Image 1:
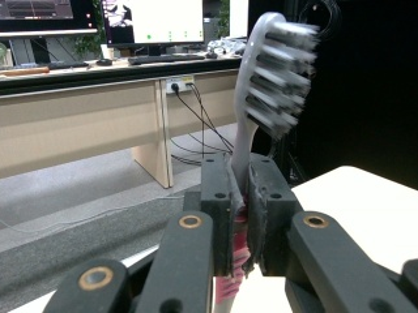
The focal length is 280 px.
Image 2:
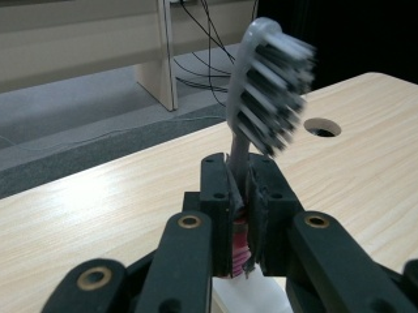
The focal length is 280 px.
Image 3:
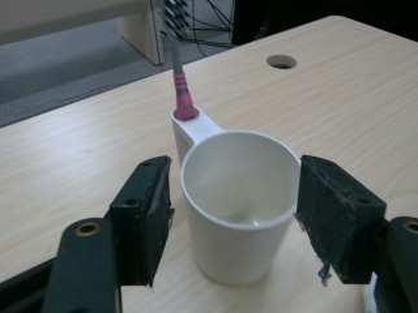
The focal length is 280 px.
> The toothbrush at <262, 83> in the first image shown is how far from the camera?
8.4cm
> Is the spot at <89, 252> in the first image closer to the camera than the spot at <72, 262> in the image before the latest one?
nope
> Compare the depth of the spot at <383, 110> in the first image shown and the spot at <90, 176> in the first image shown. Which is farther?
the spot at <90, 176> in the first image shown
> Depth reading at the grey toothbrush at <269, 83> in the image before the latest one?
8.0cm
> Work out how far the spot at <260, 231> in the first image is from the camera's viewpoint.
8.2cm
